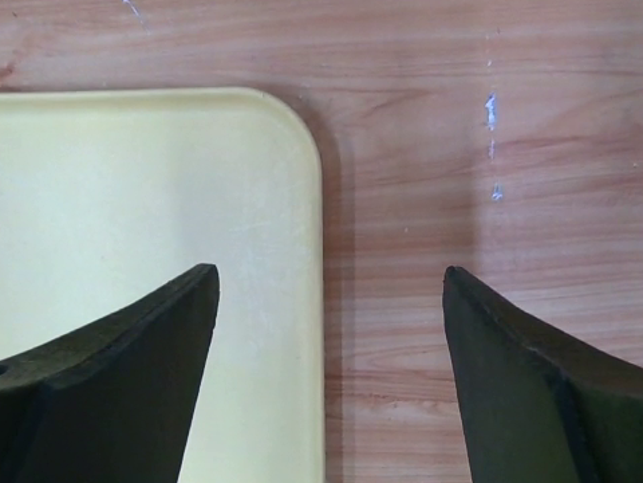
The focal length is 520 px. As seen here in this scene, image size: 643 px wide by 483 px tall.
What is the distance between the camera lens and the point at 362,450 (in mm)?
230

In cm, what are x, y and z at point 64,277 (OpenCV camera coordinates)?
(-11.5, 1.6, 24.0)

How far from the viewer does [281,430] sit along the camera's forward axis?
0.761ft

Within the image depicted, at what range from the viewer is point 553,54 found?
0.626ft

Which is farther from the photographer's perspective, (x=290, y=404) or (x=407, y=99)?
(x=290, y=404)

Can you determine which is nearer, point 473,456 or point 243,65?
point 473,456

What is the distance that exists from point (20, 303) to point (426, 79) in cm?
20.6

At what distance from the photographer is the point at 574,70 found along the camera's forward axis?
0.625 ft

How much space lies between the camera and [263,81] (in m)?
0.213

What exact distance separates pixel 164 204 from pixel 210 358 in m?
0.070

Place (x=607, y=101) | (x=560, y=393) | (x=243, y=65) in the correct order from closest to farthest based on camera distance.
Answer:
(x=560, y=393) < (x=607, y=101) < (x=243, y=65)

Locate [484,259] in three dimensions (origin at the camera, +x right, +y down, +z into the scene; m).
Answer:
(0.066, 0.007, 0.208)

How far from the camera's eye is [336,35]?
205 millimetres

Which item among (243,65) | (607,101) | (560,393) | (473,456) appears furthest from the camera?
(243,65)

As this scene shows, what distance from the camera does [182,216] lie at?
22.6 cm

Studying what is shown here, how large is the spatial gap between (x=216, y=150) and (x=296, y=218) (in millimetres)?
44

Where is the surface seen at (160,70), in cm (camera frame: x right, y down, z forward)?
(-6.8, -7.2, 21.9)

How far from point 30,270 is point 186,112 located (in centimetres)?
10.4

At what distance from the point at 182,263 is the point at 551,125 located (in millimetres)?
162

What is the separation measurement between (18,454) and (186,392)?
63 millimetres

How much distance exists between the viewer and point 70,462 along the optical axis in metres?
0.076

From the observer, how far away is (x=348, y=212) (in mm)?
215
